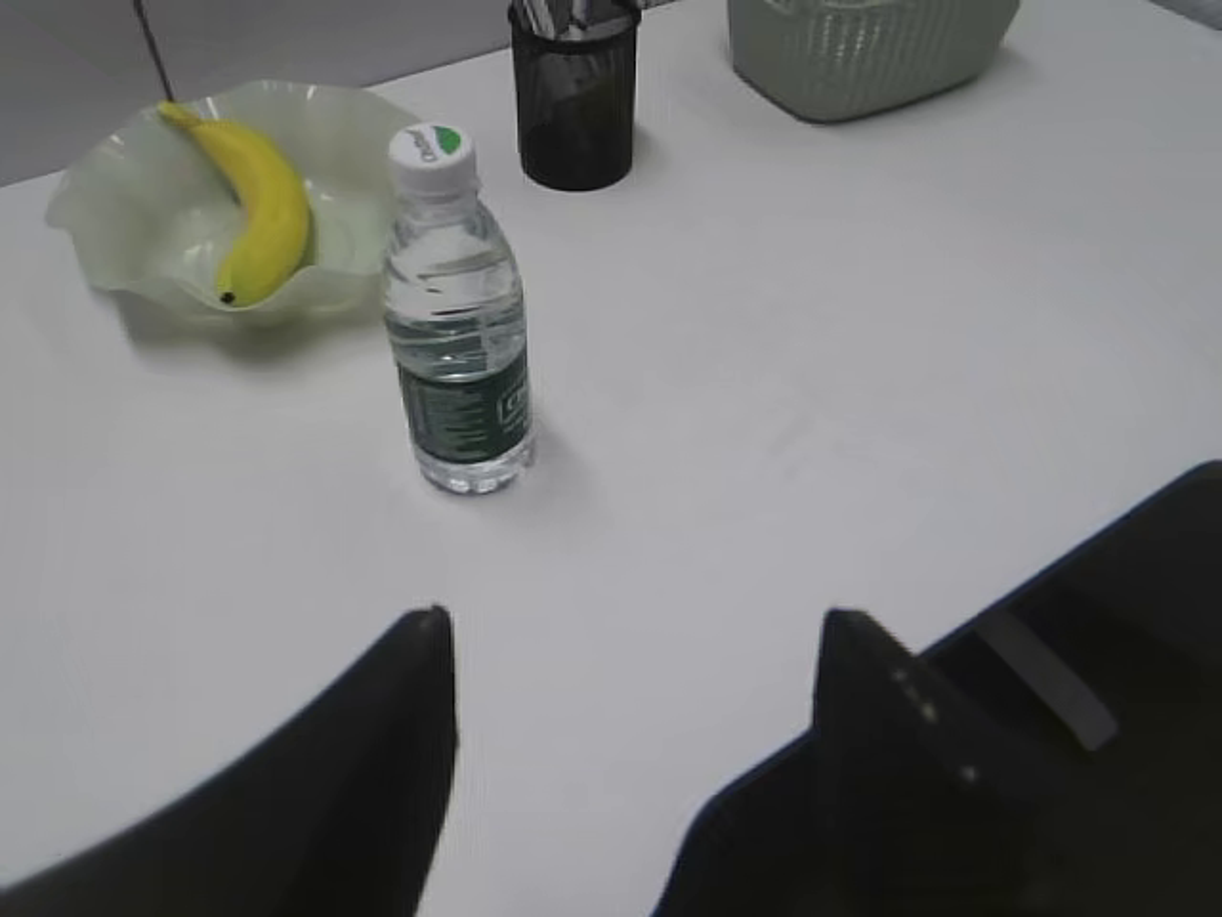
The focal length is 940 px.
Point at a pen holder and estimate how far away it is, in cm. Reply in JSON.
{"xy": [575, 81], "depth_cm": 57.1}
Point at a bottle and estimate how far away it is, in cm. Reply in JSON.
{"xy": [455, 314], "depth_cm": 36.9}
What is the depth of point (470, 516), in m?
0.44
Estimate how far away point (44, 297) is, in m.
0.54
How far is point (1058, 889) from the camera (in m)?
0.06
